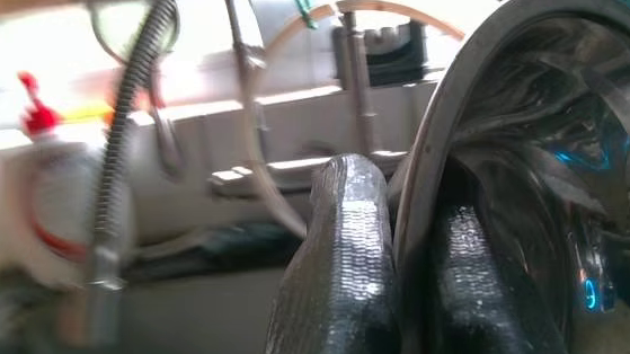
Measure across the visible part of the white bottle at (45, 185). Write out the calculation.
Physical span ≈ 14.4 cm
Edges: (33, 276), (55, 113)
Apparent span = √((55 − 33)² + (276 − 113)²) = 164 px
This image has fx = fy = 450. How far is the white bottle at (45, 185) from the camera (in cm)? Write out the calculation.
Distance from the camera = focal length × physical span ÷ apparent span = 450 × 14.4 ÷ 164 = 39.5 cm
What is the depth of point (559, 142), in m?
0.150
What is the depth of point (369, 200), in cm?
7.1
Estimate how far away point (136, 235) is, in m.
0.445
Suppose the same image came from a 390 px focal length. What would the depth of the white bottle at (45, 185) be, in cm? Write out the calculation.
Distance from the camera = focal length × physical span ÷ apparent span = 390 × 14.4 ÷ 164 = 34.2 cm
